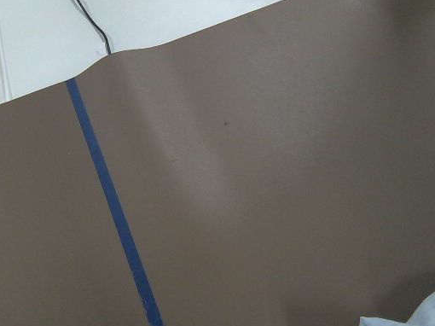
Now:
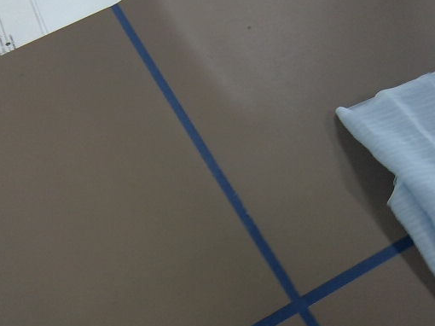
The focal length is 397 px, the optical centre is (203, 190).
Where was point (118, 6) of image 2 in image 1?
[74, 81]
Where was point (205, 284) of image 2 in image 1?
out of view
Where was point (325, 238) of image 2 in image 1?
out of view
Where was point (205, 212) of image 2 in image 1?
out of view
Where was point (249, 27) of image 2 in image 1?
[226, 124]
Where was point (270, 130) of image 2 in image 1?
[234, 269]
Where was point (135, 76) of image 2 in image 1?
[77, 174]
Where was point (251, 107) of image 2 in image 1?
[214, 232]
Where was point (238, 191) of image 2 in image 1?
out of view
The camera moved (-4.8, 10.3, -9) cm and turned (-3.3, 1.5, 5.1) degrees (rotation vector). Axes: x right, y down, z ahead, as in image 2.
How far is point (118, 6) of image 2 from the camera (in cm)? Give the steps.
Same point in image 1: (74, 81)
Lens distortion: small
Corrected for the turn = (74, 81) rotated by (3.3, -1.5, -5.1) degrees = (50, 68)
Shift in x = 50 − 118 = -68 px
Pixels from centre = 50 − 203 = -153 px
Depth = (focal length × move right − pixels from centre × move ahead) ÷ shift = (397 × (-4.8) − (-153) × (-9)) ÷ (-68) = (-1905.6 − 1377) ÷ (-68) = -3282.6 ÷ (-68) = 48.3 cm
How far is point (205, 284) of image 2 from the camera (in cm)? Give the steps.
Same point in image 1: out of view, so can't triangulate
Depth ≈ 35.5 cm
